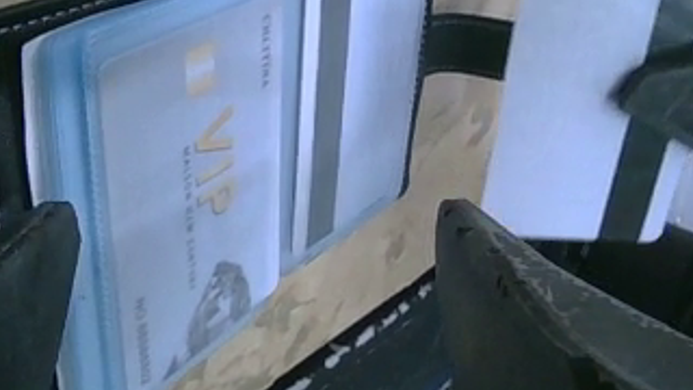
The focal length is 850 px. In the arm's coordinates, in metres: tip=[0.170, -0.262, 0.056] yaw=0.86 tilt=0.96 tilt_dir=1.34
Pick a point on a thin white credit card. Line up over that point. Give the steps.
Thin white credit card: at (191, 100)
Going straight down, the gripper lands at: (122, 155)
Gap right in the image ≈ 0.019 m
Gap up in the image ≈ 0.006 m
Image right, in the arm's axes = (cos(yaw), sin(yaw)) = (cos(0.86), sin(0.86)) = (0.652, 0.758)
Image up, in the arm's axes = (-sin(yaw), cos(yaw)) = (-0.758, 0.652)
Move = gap right * image right + gap up * image up = 0.019 * (0.652, 0.758) + 0.006 * (-0.758, 0.652) = (0.008, 0.018) m
New position = tip + move = (0.170, -0.262) + (0.008, 0.018) = (0.178, -0.244) m
Length of the move = sqrt(0.008^2 + 0.018^2) = 0.01970 m
Already lined up (within 0.02 m)? 0.01970 < 0.02, so yes
